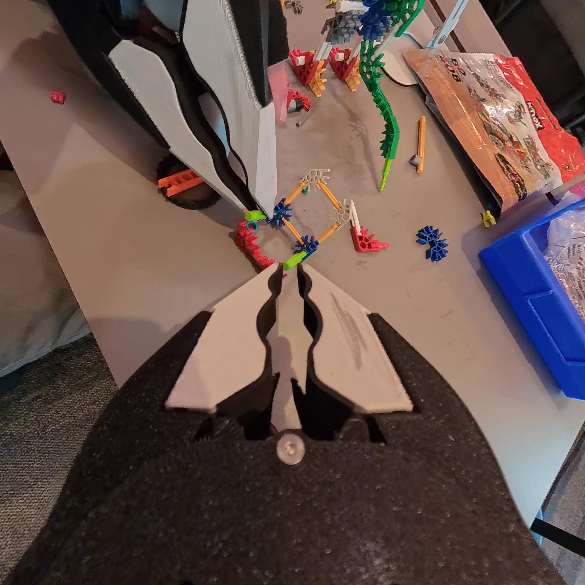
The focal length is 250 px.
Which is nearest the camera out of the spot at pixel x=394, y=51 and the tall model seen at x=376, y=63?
tall model seen at x=376, y=63
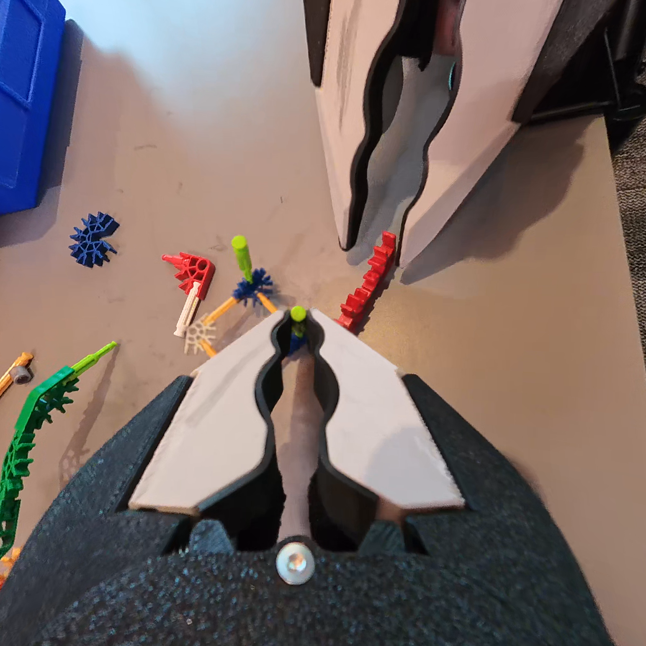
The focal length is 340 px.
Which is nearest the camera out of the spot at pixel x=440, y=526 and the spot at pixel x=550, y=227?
spot at pixel x=440, y=526
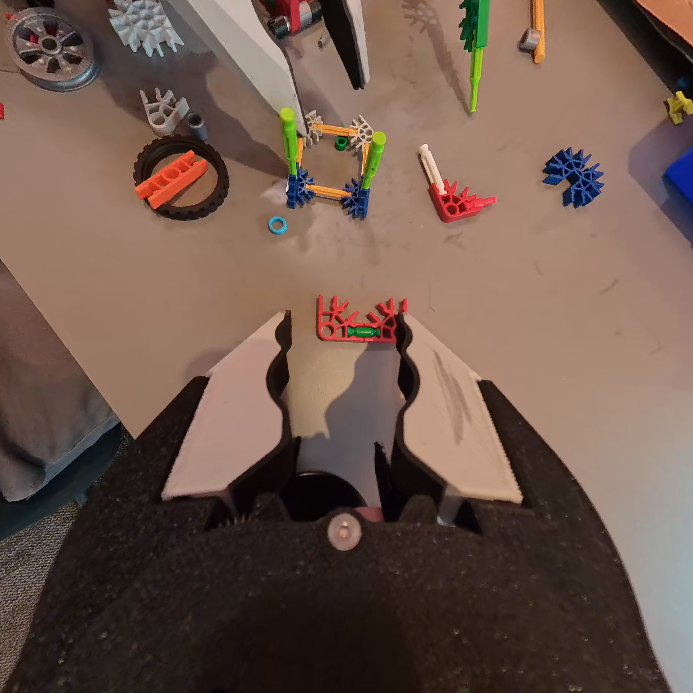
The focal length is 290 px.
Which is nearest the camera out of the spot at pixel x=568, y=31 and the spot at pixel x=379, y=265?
spot at pixel x=379, y=265
